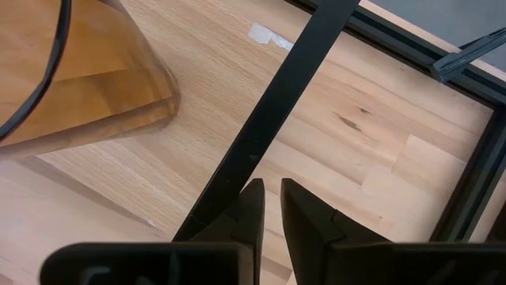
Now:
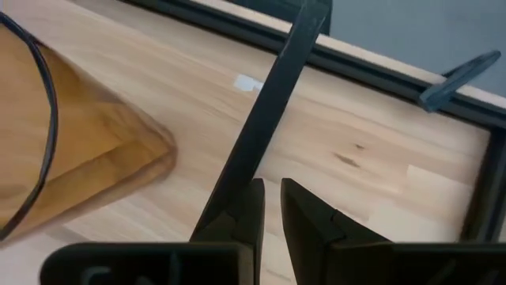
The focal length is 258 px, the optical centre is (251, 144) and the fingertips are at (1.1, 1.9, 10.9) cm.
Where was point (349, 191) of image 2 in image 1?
[348, 155]
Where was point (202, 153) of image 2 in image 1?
[206, 103]
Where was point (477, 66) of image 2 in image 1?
[495, 39]
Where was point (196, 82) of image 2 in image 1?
[208, 25]
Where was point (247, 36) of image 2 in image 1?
out of view
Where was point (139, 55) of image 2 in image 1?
out of view
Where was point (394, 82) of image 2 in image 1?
[410, 47]
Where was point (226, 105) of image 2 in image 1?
[237, 55]
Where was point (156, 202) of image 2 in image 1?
[154, 150]
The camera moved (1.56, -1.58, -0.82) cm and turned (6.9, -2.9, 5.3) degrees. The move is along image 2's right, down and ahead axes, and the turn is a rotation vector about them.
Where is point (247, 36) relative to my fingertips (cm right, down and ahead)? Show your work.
In image 1: out of view, so can't triangulate
Depth: about 27.6 cm
Right of the camera = (x - centre x) * depth / focal length = (247 - 251) * 27.6 / 258 = -0.4 cm
Down from the camera = (y - centre y) * depth / focal length = (36 - 144) * 27.6 / 258 = -11.6 cm
Offset = (right, down, depth) - fingertips = (-0.4, -11.6, 27.6) - (1.1, 1.9, 10.9) = (-1.5, -13.5, 16.7) cm
Between the fingers? no
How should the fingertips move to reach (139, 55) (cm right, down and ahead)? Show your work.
In image 1: out of view, so can't triangulate
Depth: about 25.4 cm
Right of the camera: about -11.2 cm
Down from the camera: about -8.9 cm
Offset = (right, down, depth) - fingertips = (-11.2, -8.9, 25.4) - (1.1, 1.9, 10.9) = (-12.3, -10.8, 14.5) cm
Between the fingers? no
